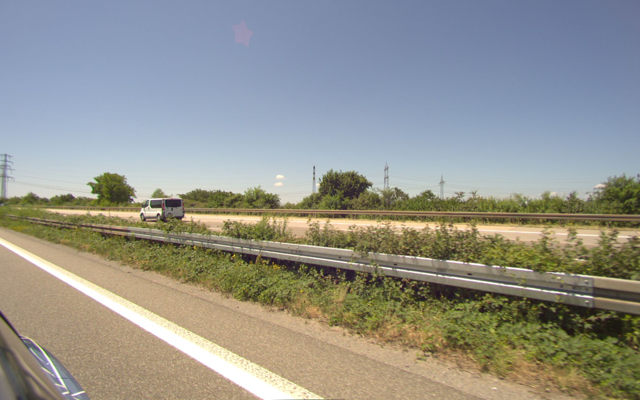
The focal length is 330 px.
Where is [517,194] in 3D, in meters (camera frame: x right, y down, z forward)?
(13.76, -0.32, 22.57)

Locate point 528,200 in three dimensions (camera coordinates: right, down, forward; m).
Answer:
(14.08, 0.07, 21.92)

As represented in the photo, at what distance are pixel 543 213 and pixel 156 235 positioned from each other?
19529 mm

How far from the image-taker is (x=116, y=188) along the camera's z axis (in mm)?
68919

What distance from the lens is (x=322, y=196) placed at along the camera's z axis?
109 ft

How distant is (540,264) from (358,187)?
28.2 metres

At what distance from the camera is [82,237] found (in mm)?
12717

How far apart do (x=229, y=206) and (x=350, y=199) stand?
18.5m

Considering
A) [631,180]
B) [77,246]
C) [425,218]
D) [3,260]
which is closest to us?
[3,260]

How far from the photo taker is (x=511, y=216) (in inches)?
773

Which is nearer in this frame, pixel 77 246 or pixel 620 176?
pixel 77 246

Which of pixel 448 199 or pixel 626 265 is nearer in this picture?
pixel 626 265

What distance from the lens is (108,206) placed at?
69.4 metres

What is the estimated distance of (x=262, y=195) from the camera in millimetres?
39231

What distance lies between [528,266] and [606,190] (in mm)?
21541

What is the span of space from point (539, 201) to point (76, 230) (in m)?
26.0

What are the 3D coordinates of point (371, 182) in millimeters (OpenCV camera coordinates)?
(5460, -1504, 32250)

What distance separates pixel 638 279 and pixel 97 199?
88.2m

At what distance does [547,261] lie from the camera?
11.4ft

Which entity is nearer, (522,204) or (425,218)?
(522,204)

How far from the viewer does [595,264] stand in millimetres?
3342

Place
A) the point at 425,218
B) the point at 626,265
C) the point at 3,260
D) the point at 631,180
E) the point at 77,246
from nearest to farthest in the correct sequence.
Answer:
the point at 626,265 < the point at 3,260 < the point at 77,246 < the point at 631,180 < the point at 425,218

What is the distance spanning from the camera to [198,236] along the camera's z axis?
8.04 meters
